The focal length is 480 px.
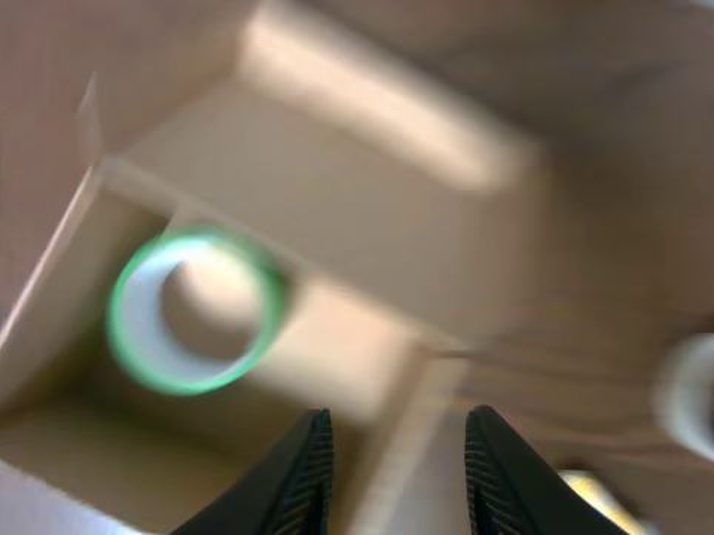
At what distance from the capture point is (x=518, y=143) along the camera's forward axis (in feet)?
1.086

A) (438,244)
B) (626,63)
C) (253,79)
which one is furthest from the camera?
(626,63)

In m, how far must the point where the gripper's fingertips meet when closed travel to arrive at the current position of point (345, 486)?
0.246

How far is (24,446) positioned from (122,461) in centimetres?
4.8

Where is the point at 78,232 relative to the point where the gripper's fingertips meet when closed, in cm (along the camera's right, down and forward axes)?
(-13.8, -5.1, 14.2)

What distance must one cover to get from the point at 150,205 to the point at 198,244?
0.037 meters

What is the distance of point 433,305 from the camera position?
0.239 metres

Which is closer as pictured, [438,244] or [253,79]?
[438,244]

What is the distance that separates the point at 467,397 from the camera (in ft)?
1.078

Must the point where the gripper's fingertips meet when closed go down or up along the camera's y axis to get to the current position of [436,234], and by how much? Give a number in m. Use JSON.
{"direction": "up", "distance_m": 0.053}

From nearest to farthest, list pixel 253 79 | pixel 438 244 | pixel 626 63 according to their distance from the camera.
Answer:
pixel 438 244
pixel 253 79
pixel 626 63

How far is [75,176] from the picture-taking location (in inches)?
12.94

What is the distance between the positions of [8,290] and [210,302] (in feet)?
0.417

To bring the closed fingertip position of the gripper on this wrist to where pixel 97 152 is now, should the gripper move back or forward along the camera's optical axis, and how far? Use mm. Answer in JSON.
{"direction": "forward", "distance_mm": 136}

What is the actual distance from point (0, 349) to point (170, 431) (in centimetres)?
12.8

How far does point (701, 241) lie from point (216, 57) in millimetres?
366

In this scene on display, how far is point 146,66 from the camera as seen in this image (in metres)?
0.331

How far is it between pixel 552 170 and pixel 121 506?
32.6 cm

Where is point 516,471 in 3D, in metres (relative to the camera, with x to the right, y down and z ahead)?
(0.022, 0.028, 0.064)

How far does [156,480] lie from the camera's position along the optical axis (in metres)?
0.276

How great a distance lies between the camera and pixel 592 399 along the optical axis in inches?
12.95

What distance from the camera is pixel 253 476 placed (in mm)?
67

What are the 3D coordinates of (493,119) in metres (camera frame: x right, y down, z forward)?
(0.096, -0.104, 0.331)

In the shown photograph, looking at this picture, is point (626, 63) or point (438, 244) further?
point (626, 63)

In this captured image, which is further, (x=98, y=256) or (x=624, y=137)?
(x=624, y=137)

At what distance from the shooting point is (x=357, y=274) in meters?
0.236

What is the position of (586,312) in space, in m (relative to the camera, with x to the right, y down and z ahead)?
(0.164, 0.032, 0.330)
